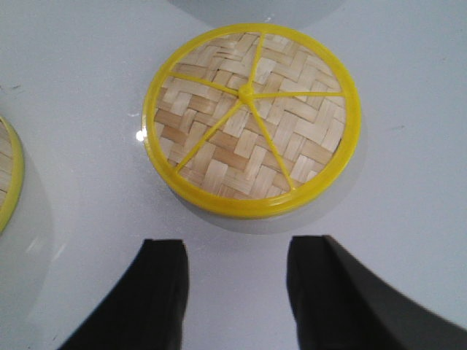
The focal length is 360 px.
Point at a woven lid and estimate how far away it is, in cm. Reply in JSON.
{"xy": [252, 111], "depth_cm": 34.4}
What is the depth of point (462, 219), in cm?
33.3
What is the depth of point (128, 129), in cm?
39.7
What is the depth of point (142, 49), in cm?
43.7
